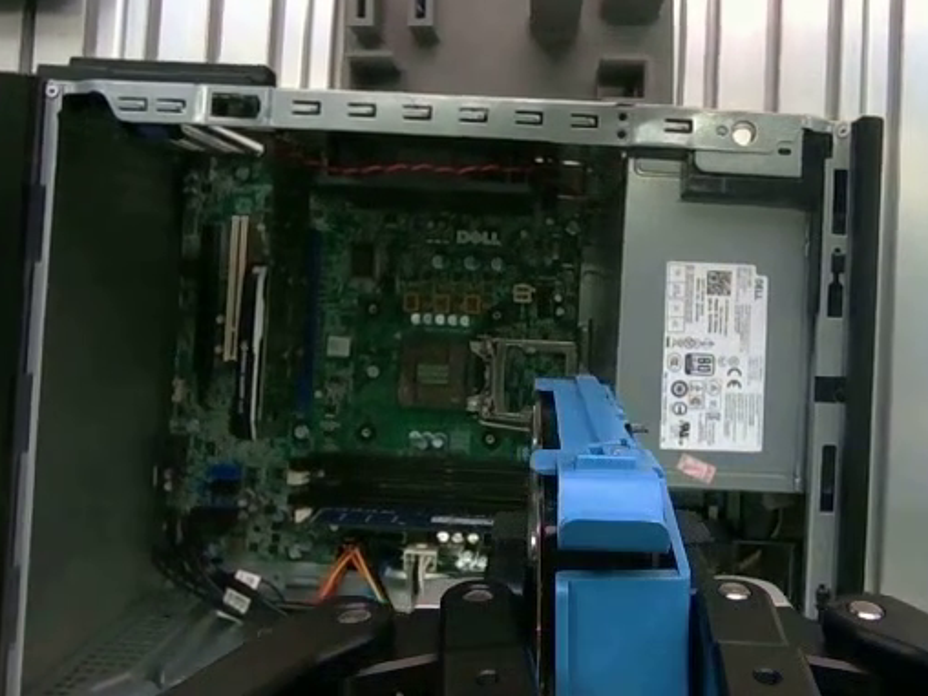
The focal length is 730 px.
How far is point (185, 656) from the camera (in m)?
0.35
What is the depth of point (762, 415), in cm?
29.9
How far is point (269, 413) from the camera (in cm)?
37.9
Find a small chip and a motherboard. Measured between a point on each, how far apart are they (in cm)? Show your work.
Small chip: at (337, 342), depth ≈ 43.7 cm
Motherboard: at (377, 313), depth ≈ 43.8 cm
Gap in the image plane ≈ 3.0 cm
Depth gap = 43.8 − 43.7 = 0.1 cm
Distance = √(gap in the image plane² + depth gap²) = √(3.0² + 0.1²) = 3.0 cm
